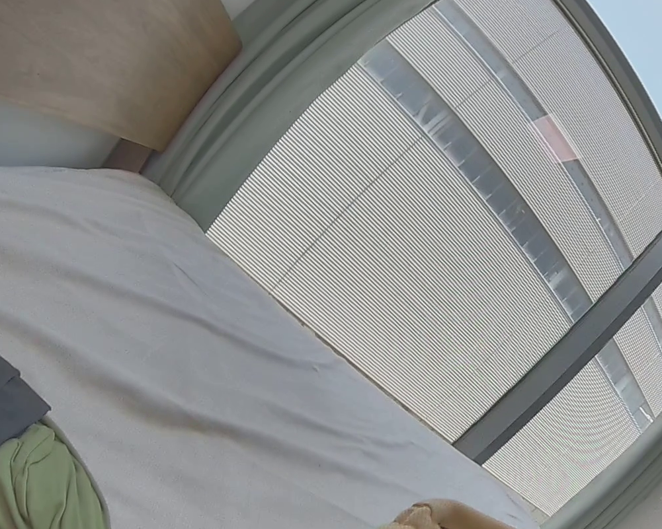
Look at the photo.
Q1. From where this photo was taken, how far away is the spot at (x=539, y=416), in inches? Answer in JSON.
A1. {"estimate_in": 45.9}

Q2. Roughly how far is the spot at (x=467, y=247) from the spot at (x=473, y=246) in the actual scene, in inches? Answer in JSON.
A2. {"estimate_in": 0.9}

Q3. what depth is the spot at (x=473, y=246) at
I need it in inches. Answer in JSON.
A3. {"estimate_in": 47.5}

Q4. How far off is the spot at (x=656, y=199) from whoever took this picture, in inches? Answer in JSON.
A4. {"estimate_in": 46.6}

